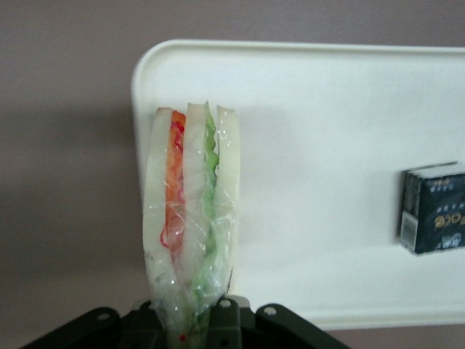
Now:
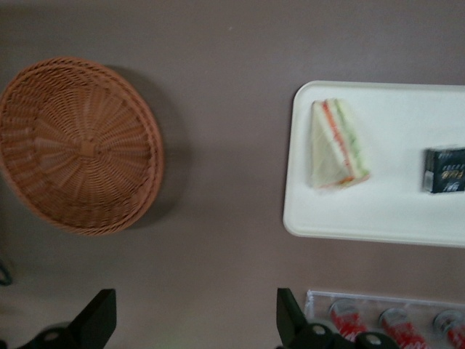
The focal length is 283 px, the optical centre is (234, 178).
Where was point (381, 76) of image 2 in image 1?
[317, 28]
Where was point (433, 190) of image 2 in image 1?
[417, 249]
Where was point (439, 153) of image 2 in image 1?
[430, 185]
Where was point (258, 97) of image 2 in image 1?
[59, 80]
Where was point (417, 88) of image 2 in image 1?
[389, 53]
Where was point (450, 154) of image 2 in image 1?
[448, 186]
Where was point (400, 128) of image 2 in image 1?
[358, 135]
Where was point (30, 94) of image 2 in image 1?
out of view
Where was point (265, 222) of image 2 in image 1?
hidden
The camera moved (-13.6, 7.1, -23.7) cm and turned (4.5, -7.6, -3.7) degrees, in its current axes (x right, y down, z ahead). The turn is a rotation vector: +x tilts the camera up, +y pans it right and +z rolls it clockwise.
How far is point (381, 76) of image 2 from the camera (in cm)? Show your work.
In image 1: (317, 28)
Lens distortion: small
Corrected for the turn = (317, 28) rotated by (-4.5, 7.6, 3.7) degrees = (365, 56)
Parallax in y = 56 - 76 = -20 px
Pixels from centre = 56 - 178 = -122 px
Depth = (focal length * move down - pixels from centre * move ahead) / parallax = (283 * 7.1 - (-122) * (-23.7)) / (-20) = (2009.3 - 2891.4) / (-20) = -882.1 / (-20) = 44.1 cm
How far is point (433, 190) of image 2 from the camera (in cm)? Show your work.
In image 1: (417, 249)
Lens distortion: small
Corrected for the turn = (417, 249) rotated by (-4.5, 7.6, 3.7) degrees = (475, 297)
Parallax in y = 297 - 190 = 107 px
Pixels from centre = 297 - 178 = 119 px
Depth = (focal length * move down - pixels from centre * move ahead) / parallax = (283 * 7.1 - 119 * (-23.7)) / 107 = (2009.3 - (-2820.3)) / 107 = 4829.6 / 107 = 45.1 cm
